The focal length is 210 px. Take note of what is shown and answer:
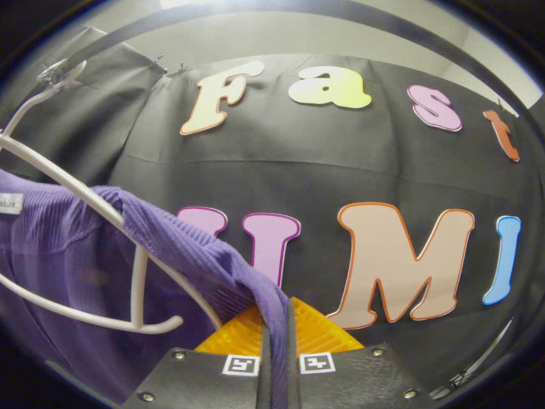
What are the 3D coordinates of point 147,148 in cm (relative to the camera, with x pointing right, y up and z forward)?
(-39.1, 20.4, 52.8)

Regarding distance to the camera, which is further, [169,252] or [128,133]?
[128,133]

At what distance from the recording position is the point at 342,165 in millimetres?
402

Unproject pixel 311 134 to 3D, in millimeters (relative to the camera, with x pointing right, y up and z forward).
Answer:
(89, 188, 445)

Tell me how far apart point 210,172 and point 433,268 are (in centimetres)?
55.6

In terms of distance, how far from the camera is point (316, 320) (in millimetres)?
91

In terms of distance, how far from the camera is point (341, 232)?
1.187 feet

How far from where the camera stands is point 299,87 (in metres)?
0.514

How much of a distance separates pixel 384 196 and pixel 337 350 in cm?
37.5

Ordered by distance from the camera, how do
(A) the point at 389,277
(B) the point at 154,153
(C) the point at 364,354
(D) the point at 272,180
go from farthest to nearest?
1. (B) the point at 154,153
2. (D) the point at 272,180
3. (A) the point at 389,277
4. (C) the point at 364,354

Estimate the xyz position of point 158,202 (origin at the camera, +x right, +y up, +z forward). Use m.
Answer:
(-0.292, 0.008, 0.465)

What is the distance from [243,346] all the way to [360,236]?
329mm

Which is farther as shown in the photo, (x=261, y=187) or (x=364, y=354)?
(x=261, y=187)

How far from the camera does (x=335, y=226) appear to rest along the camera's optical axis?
36.8 centimetres

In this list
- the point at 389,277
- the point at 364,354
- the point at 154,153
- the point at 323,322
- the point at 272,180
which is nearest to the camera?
the point at 364,354

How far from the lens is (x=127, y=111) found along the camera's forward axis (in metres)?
0.533

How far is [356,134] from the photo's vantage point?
42.7 centimetres

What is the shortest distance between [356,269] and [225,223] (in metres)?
0.279

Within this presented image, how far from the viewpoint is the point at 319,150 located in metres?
0.424

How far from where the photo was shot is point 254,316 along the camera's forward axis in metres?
0.098

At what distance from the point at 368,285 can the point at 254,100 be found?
598 mm

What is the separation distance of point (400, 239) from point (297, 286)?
22.6 centimetres

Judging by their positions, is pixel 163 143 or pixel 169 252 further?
pixel 163 143
